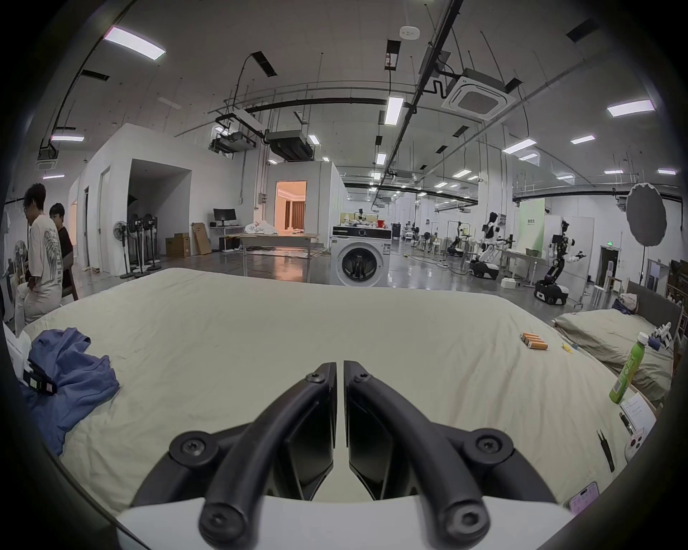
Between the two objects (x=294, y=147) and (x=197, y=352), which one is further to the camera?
(x=294, y=147)

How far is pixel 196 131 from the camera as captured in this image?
15.684ft

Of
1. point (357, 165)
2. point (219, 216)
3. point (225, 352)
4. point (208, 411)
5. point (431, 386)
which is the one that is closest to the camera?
point (208, 411)

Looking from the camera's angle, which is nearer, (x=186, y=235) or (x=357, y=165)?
(x=186, y=235)

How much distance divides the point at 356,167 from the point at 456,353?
28.567 ft

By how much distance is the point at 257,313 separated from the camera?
23.27 inches

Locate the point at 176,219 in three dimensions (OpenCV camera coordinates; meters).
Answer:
(-4.552, -1.523, 4.181)

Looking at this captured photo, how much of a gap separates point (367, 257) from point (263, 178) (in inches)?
232.29

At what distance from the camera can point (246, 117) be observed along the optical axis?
3349 mm

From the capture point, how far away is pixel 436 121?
5.47m

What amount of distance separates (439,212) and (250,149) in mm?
7125

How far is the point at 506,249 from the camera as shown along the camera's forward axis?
379.7cm

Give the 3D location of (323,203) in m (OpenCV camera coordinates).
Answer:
(-0.708, -2.403, 6.498)

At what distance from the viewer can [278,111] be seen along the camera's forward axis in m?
5.19

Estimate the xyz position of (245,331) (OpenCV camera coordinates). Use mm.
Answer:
(-256, 145, 479)

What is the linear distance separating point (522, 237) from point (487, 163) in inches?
119.29

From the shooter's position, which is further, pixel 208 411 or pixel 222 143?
pixel 222 143

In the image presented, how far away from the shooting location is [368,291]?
2.880 feet

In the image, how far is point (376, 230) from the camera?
1.89 m

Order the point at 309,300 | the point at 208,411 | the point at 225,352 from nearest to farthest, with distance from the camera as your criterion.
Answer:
the point at 208,411 < the point at 225,352 < the point at 309,300

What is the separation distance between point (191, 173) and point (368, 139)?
6761 millimetres

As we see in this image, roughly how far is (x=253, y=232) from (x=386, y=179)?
6.78 meters

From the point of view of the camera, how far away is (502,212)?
5.22 meters
